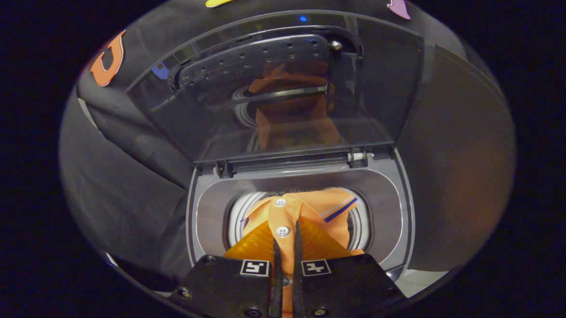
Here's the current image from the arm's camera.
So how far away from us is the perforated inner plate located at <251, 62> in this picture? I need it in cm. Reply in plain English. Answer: From the viewpoint of this photo, the perforated inner plate located at <251, 62> is 11.7 cm away.
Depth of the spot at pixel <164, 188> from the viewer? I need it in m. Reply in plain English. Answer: From the lens, the spot at pixel <164, 188> is about 0.648 m away.
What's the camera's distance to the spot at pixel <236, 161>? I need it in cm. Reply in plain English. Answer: The estimated depth of the spot at pixel <236, 161> from the camera is 24.9 cm.
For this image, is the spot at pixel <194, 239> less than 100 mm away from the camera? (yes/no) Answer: no
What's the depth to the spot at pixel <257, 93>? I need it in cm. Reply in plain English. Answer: The camera sees the spot at pixel <257, 93> at a depth of 15.0 cm.
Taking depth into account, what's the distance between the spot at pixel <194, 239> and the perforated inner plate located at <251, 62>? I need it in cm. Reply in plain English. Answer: Measured point to point, the spot at pixel <194, 239> and the perforated inner plate located at <251, 62> are 28.0 cm apart.
